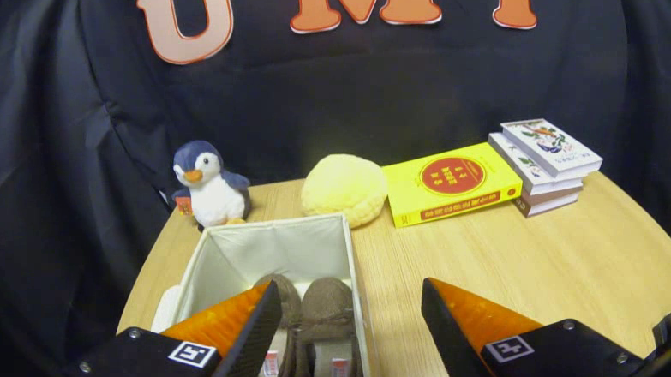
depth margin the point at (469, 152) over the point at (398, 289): 180 millimeters
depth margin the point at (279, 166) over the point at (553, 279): 468 millimeters
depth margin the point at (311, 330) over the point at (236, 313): 223 millimeters
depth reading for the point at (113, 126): 681 millimeters
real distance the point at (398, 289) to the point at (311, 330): 152 millimeters
